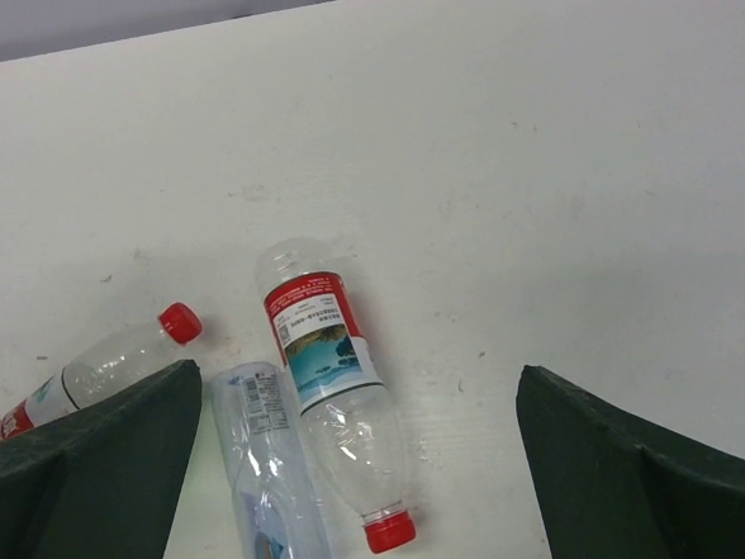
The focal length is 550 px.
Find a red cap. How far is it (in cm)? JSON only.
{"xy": [389, 533], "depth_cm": 35.3}
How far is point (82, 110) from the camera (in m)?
0.579
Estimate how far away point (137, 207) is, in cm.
52.5
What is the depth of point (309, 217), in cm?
47.8
